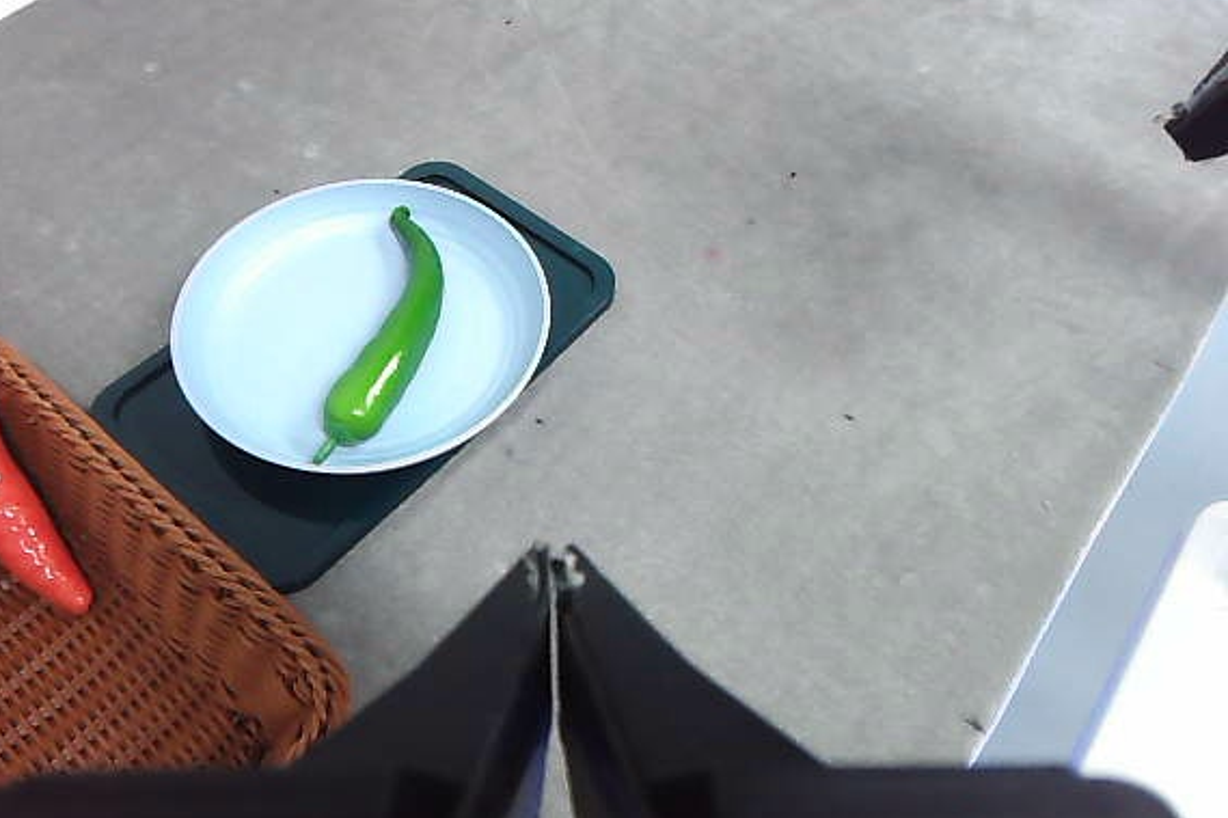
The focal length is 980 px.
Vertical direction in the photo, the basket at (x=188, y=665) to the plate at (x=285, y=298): up.
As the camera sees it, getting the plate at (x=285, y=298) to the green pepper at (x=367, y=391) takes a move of 59 mm right, 53 mm down and 63 mm back.
